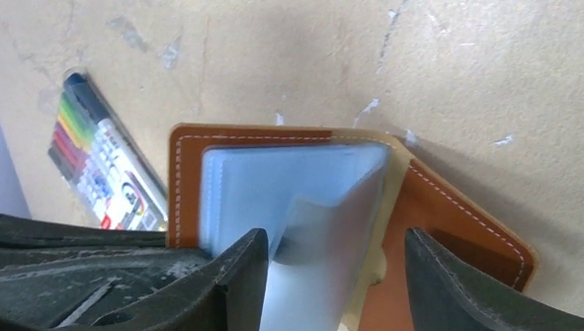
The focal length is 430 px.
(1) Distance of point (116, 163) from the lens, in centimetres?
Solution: Around 32.1 cm.
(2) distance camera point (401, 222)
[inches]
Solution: Around 6.5 in.
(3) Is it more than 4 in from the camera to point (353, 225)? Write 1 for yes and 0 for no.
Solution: 1
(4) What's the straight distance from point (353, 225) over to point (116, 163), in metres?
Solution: Around 0.215 m.
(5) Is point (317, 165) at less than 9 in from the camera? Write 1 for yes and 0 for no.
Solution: 1
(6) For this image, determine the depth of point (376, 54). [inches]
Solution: Around 6.6 in.
